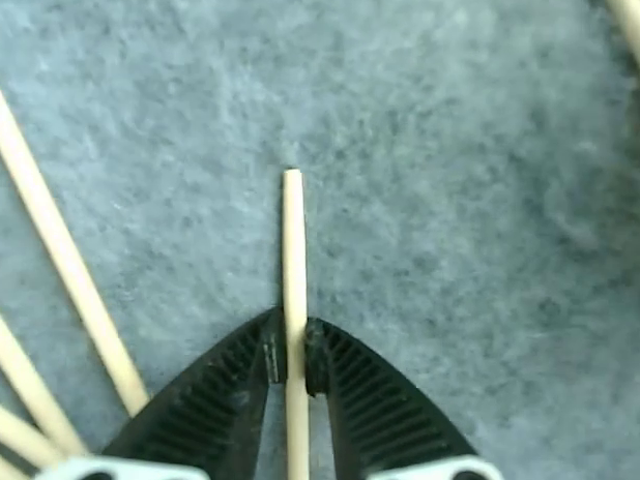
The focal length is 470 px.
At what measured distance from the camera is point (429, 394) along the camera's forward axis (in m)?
0.120

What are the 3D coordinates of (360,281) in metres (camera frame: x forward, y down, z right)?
(0.114, 0.010, 0.010)

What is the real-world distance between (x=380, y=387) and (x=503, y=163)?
5.9cm

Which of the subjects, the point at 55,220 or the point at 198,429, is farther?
the point at 55,220

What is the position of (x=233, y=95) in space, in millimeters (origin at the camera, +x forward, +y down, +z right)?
(106, -33, -19)

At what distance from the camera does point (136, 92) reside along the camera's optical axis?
0.105 metres

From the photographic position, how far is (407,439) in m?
0.083

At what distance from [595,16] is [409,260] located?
7.0 cm

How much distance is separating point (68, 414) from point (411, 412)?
86 mm

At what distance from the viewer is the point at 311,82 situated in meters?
0.105

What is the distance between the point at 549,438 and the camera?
122 mm

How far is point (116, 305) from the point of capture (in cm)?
11.4

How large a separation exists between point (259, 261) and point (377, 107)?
0.046 m

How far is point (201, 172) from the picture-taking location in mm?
109

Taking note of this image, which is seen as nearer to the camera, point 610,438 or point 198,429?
point 198,429

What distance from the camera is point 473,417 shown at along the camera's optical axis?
0.121 metres

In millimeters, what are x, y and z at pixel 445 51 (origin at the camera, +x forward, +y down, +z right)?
(105, -43, 28)

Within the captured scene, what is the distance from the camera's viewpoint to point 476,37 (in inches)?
4.14

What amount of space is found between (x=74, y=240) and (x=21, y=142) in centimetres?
2.4
